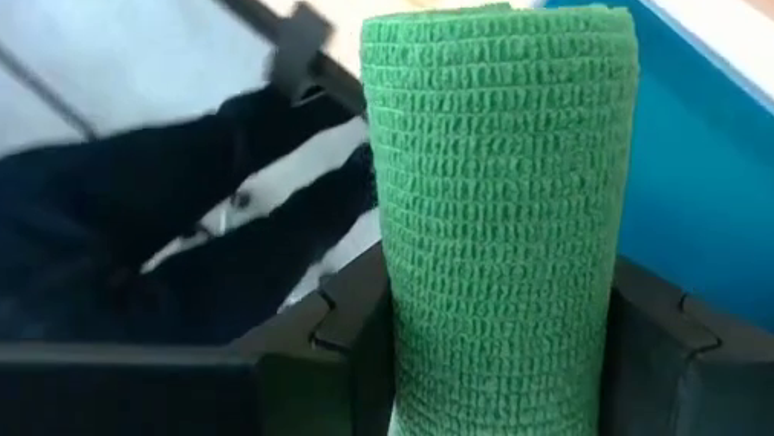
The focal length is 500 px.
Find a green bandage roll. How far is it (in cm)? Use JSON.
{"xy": [499, 176], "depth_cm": 6.6}
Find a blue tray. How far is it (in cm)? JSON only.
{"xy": [712, 161], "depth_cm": 22.0}
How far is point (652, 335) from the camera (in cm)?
6.6
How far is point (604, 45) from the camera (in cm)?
6.4
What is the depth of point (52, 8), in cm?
164.3
